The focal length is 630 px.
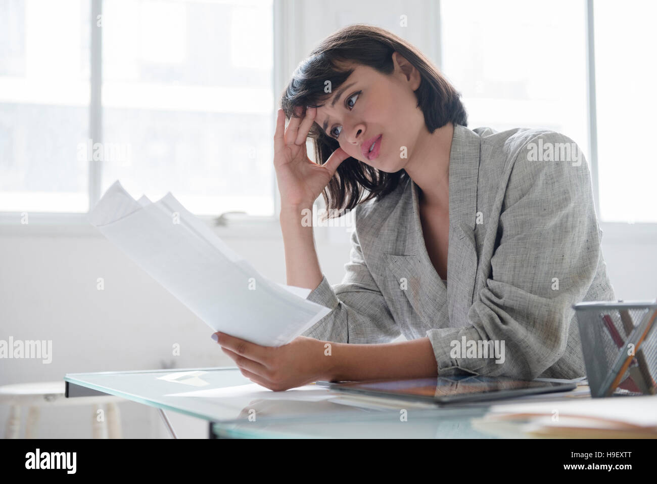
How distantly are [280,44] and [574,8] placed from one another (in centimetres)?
149

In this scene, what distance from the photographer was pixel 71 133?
2428 mm

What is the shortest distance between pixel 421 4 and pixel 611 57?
1030mm

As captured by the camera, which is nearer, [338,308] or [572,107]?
[338,308]

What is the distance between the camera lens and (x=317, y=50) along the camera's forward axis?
1.18 meters

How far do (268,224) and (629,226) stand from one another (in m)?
1.71

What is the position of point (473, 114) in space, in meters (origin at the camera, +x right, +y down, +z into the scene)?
(0.66, -0.58, 2.89)

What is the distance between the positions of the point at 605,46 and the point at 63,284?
2694 mm

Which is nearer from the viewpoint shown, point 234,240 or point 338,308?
point 338,308

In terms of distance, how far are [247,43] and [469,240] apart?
1.96m

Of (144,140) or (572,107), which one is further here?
(572,107)

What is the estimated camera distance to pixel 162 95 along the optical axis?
2537mm

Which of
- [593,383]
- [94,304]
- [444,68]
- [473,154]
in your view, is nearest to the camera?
[593,383]

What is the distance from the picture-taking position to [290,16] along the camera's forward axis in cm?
266

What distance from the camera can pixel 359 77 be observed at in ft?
3.82

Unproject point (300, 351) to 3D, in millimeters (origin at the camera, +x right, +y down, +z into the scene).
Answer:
(-32, 126, 732)

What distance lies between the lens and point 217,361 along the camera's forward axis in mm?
2449

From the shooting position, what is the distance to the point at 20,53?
7.87 feet

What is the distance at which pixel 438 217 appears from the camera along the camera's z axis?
3.99 feet

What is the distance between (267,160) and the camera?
2650 millimetres

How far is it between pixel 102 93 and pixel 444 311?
6.22 feet

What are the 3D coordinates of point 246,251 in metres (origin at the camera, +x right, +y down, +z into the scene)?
(-0.33, 0.04, 2.52)

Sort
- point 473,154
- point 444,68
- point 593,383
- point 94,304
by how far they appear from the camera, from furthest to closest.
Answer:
point 444,68
point 94,304
point 473,154
point 593,383
